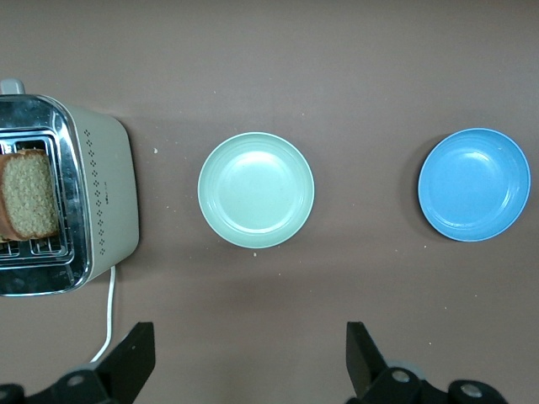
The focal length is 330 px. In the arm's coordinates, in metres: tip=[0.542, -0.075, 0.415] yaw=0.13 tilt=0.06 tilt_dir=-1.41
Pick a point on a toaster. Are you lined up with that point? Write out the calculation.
Toaster: pixel (85, 143)
Going straight down, the gripper lands at: (266, 206)
Gap right in the picture: about -0.224 m
Gap up in the picture: about 0.108 m
Picture right, in the arm's axes = (cos(yaw), sin(yaw)) = (cos(0.13), sin(0.13)) = (0.992, 0.130)
Picture up, in the arm's axes = (-sin(yaw), cos(yaw)) = (-0.130, 0.992)
Move = gap right * picture right + gap up * picture up = -0.224 * (0.992, 0.130) + 0.108 * (-0.130, 0.992) = (-0.236, 0.078) m
New position = tip + move = (0.542, -0.075) + (-0.236, 0.078) = (0.306, 0.003) m
Length of the move = sqrt((-0.236)^2 + 0.078^2) = 0.249 m
Lined up (within 0.02 m)? 0.249 >= 0.02, so no
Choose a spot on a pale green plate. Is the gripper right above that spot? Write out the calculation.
Pale green plate: pixel (255, 180)
Going straight down, the gripper lands at: (266, 206)
Gap right in the picture: about -0.017 m
Gap up in the picture: about 0.046 m
Picture right, in the arm's axes = (cos(yaw), sin(yaw)) = (cos(0.13), sin(0.13)) = (0.992, 0.130)
Picture up, in the arm's axes = (-sin(yaw), cos(yaw)) = (-0.130, 0.992)
Move = gap right * picture right + gap up * picture up = -0.017 * (0.992, 0.130) + 0.046 * (-0.130, 0.992) = (-0.023, 0.043) m
New position = tip + move = (0.542, -0.075) + (-0.023, 0.043) = (0.519, -0.032) m
Length of the move = sqrt((-0.023)^2 + 0.043^2) = 0.049 m
Lined up (within 0.02 m)? 0.049 >= 0.02, so no
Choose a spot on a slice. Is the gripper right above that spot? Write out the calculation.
Slice: pixel (29, 214)
Going straight down, the gripper lands at: (266, 206)
Gap right in the picture: about -0.273 m
Gap up in the picture: about 0.026 m (measured in the arm's xy plane; from this camera angle, the point appears below the landing spot)
Picture right, in the arm's axes = (cos(yaw), sin(yaw)) = (cos(0.13), sin(0.13)) = (0.992, 0.130)
Picture up, in the arm's axes = (-sin(yaw), cos(yaw)) = (-0.130, 0.992)
Move = gap right * picture right + gap up * picture up = -0.273 * (0.992, 0.130) + 0.026 * (-0.130, 0.992) = (-0.274, -0.010) m
New position = tip + move = (0.542, -0.075) + (-0.274, -0.010) = (0.268, -0.085) m
Length of the move = sqrt((-0.274)^2 + (-0.010)^2) = 0.274 m
Lined up (within 0.02 m)? 0.274 >= 0.02, so no
